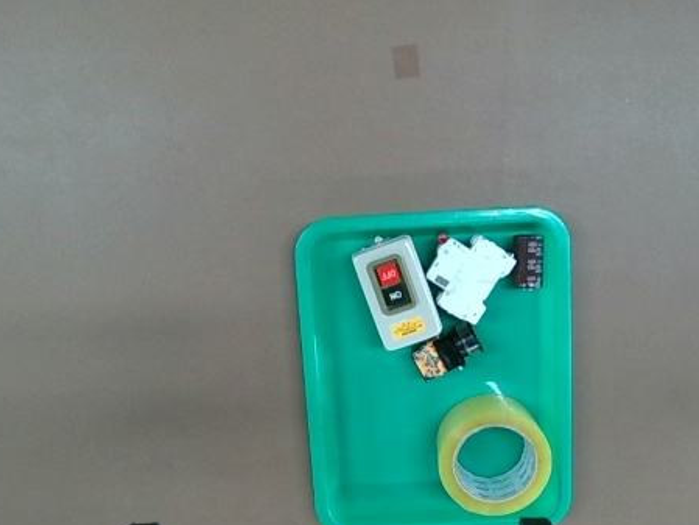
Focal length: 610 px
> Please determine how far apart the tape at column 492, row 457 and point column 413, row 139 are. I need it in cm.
Approx. 33.9 centimeters
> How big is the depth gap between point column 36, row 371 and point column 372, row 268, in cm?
Approx. 8.8 centimeters
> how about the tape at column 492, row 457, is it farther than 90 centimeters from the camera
No
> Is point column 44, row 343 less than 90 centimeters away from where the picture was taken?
Yes
